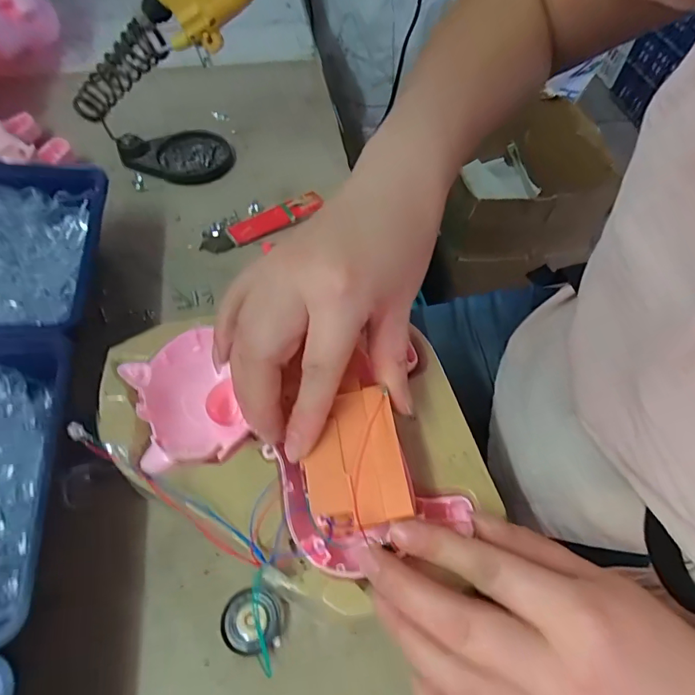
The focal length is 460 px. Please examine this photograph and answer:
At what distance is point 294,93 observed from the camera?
0.497 m

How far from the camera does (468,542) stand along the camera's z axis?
7.24 inches

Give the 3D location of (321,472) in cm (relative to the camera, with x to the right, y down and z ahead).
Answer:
(-1.1, 5.4, 19.9)

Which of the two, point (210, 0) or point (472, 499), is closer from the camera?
point (472, 499)

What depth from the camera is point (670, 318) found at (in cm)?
18.6

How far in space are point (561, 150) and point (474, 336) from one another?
0.620 metres

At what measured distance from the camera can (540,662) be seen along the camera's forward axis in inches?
6.14

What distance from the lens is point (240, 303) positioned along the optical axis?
0.694 feet

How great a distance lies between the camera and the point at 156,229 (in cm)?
36.9

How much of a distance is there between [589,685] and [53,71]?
0.642m

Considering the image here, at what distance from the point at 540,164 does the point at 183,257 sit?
2.361 ft

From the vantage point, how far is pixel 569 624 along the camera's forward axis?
0.161m

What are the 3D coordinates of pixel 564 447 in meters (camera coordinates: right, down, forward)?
(0.126, 0.058, 0.265)

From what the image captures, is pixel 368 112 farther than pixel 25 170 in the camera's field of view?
Yes

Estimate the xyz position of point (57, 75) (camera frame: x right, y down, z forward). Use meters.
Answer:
(-0.301, -0.282, 0.476)

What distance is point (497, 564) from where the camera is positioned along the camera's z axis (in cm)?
17.7

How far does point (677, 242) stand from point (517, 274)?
2.413 ft

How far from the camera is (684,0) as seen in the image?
22.4cm

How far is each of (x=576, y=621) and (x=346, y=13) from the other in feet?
2.738

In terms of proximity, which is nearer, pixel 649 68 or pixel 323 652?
pixel 323 652

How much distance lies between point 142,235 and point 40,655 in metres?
0.279

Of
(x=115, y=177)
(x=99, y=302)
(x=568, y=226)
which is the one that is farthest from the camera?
(x=568, y=226)

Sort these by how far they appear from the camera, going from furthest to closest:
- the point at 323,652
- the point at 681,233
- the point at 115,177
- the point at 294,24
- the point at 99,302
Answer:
the point at 294,24 > the point at 115,177 > the point at 99,302 > the point at 323,652 > the point at 681,233
